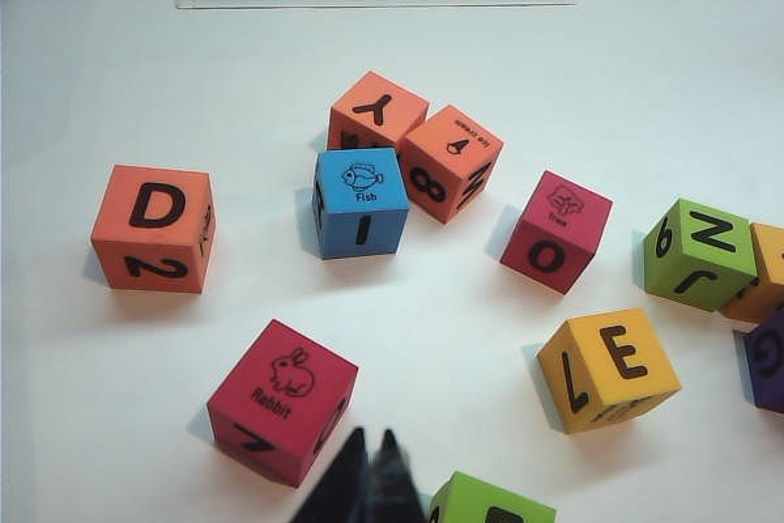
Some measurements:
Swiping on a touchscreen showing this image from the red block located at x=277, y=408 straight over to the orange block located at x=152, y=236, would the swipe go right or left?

Left.

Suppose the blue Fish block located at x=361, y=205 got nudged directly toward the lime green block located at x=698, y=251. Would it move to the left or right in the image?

Right.

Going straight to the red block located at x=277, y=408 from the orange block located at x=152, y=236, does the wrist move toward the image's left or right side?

Right.

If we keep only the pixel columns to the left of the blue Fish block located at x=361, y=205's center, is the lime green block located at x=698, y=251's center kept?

No.

